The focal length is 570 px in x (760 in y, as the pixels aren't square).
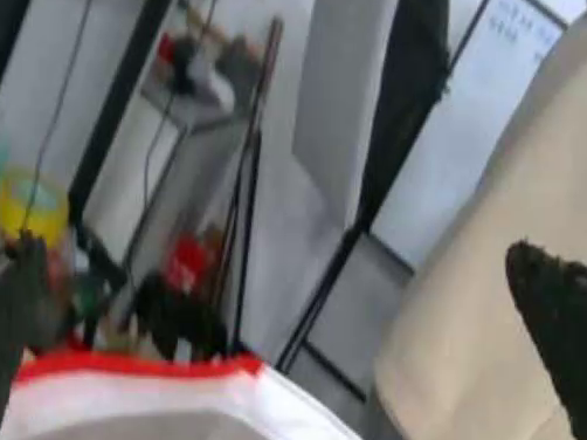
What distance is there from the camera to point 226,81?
83.08 inches

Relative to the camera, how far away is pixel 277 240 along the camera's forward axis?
98.46 inches

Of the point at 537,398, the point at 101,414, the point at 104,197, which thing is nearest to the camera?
the point at 101,414

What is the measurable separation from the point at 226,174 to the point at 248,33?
452 millimetres

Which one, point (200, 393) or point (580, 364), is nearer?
point (580, 364)

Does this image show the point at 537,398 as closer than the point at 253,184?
Yes

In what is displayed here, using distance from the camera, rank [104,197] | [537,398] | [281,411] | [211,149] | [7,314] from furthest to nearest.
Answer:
[211,149] > [104,197] > [537,398] > [281,411] > [7,314]

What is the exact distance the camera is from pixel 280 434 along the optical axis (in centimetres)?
30.9

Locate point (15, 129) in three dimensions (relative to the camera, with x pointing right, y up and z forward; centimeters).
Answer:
(-49.1, 12.1, 96.3)

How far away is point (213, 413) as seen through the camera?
0.29 metres

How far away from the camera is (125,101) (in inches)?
49.94

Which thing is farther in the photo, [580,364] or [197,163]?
[197,163]

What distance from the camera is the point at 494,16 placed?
209.6 centimetres

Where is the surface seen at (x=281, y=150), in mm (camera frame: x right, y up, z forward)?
(-61, 223, 2449)

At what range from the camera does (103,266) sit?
1.23 m

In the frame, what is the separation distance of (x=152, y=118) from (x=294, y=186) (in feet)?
3.21

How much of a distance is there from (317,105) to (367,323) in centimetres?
100.2

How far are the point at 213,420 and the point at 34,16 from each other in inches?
29.74

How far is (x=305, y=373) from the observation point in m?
2.50

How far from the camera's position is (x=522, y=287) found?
0.414 feet

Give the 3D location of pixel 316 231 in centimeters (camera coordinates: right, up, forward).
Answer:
(8.9, -3.5, 246.1)

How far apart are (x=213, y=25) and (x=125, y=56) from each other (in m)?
1.18

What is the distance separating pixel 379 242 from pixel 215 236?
693 mm
